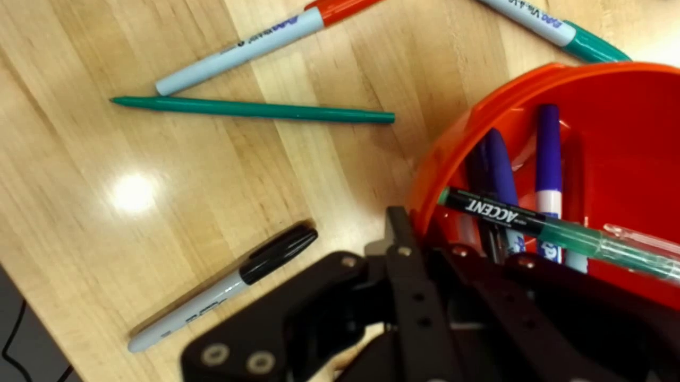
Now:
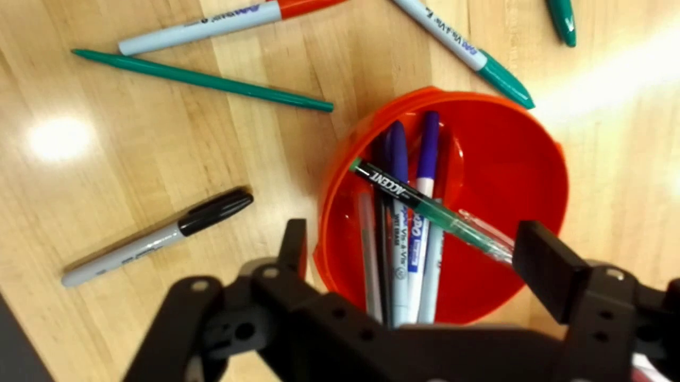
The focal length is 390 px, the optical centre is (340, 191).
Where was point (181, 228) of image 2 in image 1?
[244, 276]
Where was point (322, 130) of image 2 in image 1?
[384, 145]
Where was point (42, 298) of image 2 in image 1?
[111, 366]
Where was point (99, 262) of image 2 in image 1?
[163, 323]
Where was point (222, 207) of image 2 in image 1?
[285, 247]
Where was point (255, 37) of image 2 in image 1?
[298, 53]
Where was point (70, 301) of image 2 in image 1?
[139, 366]
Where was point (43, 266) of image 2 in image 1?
[109, 332]
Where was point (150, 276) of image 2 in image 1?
hidden
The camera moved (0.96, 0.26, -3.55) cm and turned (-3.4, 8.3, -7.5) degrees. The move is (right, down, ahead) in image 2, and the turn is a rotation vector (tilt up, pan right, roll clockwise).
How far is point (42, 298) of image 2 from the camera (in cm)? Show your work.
Same point in image 1: (111, 366)
Lens distortion: small
Corrected for the turn = (111, 366) rotated by (3.4, -8.3, 7.5) degrees = (12, 319)
Disparity in x = 12 - 42 = -30 px
Pixels from centre = 12 - 340 = -328 px
Depth = (focal length × move right - pixels from centre × move ahead) / disparity = (390 × 0.96 - (-328) × (-3.55)) / (-30) = (374.4 - 1164.4) / (-30) = -790 / (-30) = 26.3 cm
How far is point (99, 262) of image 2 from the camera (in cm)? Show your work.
Same point in image 1: (163, 323)
Lens distortion: small
Corrected for the turn = (163, 323) rotated by (3.4, -8.3, 7.5) degrees = (78, 278)
Disparity in x = 78 - 99 = -21 px
Pixels from centre = 78 - 340 = -262 px
Depth = (focal length × move right - pixels from centre × move ahead) / disparity = (390 × 0.96 - (-262) × (-3.55)) / (-21) = (374.4 - 930.1) / (-21) = -555.7 / (-21) = 26.5 cm
